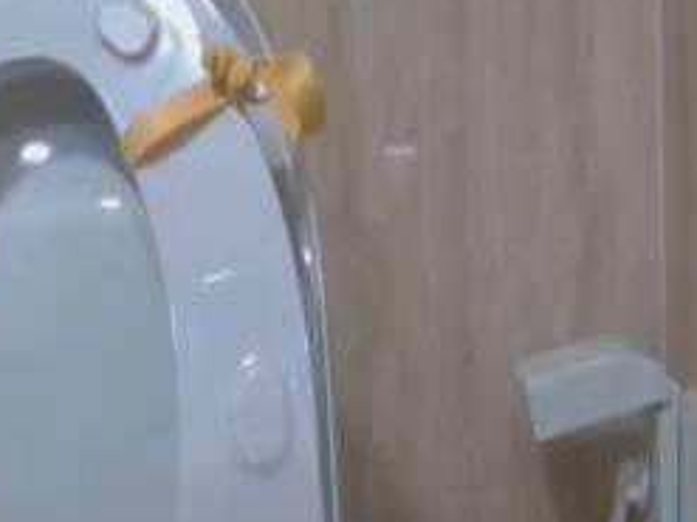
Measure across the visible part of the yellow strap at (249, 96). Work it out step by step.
True size ≈ 10.7 cm
Opposite edges: (142, 113), (320, 85)
Size in pixels = √((320 − 142)² + (113 − 85)²) = 180 px
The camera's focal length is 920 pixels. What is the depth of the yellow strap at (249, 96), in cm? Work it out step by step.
Depth = focal length × true size ÷ size in pixels = 920 × 10.7 ÷ 180 = 54.7 cm
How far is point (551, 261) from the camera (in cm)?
79.4
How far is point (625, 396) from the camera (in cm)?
66.8
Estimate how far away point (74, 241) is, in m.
0.585
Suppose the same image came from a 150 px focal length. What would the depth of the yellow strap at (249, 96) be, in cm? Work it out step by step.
Depth = focal length × true size ÷ size in pixels = 150 × 10.7 ÷ 180 = 8.9 cm
